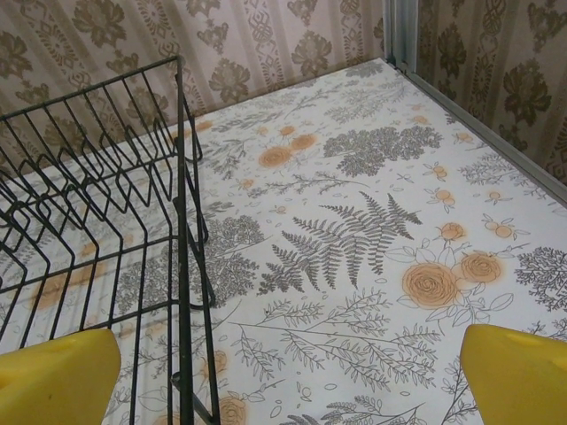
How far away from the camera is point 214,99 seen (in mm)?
580

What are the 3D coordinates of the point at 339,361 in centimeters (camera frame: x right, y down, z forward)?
(3.8, 10.5, 24.1)

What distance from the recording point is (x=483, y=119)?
1.482ft

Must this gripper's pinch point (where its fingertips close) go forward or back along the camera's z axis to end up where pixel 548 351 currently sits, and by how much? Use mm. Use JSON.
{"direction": "back", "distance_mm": 20}

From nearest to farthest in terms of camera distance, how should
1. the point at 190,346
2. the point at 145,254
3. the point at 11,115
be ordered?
the point at 190,346 < the point at 145,254 < the point at 11,115

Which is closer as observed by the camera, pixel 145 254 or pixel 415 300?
pixel 415 300

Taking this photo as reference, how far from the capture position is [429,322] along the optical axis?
0.245m

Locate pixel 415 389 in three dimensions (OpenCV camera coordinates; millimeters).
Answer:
(82, 113, 219)

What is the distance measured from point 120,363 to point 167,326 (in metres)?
0.205

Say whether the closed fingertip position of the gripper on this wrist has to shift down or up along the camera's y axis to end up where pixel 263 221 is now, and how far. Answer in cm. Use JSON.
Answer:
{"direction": "up", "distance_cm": 2.6}

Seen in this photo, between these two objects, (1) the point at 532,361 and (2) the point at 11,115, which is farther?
(2) the point at 11,115

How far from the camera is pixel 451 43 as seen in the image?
466 millimetres

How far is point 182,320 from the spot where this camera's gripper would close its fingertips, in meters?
0.078

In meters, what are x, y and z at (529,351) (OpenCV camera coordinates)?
(0.052, 0.030, 0.073)

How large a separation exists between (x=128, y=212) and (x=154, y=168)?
0.244ft

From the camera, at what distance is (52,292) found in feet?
1.153

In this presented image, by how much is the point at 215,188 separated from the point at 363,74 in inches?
11.52

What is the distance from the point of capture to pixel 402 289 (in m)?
0.268

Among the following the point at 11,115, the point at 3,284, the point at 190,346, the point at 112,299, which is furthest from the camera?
the point at 11,115

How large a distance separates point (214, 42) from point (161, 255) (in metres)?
0.347

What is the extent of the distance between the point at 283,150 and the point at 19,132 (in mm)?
437

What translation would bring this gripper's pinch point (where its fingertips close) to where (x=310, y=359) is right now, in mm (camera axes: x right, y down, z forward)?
(16, 70, 154)

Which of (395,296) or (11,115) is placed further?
(11,115)

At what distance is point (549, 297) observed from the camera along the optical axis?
0.238 meters

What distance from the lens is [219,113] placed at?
1.775 feet

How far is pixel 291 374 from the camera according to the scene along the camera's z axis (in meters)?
0.243

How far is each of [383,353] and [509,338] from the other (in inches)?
6.81
